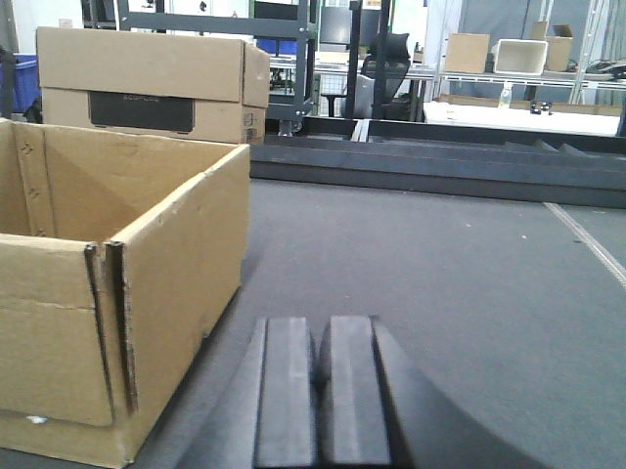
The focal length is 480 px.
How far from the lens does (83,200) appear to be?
654 millimetres

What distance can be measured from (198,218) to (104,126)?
766 millimetres

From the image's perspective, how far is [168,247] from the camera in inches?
15.12

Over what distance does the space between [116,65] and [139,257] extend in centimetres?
84.6

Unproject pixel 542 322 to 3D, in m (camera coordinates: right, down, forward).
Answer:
(0.285, 0.129, 0.602)

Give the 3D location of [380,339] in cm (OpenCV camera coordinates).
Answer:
(1.4, 2.5, 10.0)

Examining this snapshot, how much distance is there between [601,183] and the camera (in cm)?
100.4

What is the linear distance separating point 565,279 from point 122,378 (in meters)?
0.618

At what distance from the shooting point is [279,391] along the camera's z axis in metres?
0.084

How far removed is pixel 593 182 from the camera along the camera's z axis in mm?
1005

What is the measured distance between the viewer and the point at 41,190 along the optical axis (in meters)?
0.650

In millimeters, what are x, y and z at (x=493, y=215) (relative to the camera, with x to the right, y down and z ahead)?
(350, -6, 936)

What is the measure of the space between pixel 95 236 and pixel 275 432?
25.81 inches

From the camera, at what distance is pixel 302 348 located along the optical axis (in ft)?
0.311

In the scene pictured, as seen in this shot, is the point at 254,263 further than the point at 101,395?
Yes

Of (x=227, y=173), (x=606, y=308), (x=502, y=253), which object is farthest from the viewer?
(x=502, y=253)

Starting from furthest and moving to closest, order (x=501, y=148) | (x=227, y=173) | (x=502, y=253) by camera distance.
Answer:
1. (x=501, y=148)
2. (x=502, y=253)
3. (x=227, y=173)

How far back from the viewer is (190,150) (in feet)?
1.995

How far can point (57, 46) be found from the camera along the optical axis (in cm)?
104.0

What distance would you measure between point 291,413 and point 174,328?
37.0 cm

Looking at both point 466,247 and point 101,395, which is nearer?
point 101,395

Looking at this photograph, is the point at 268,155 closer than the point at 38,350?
No

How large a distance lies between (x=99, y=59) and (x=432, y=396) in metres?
1.133
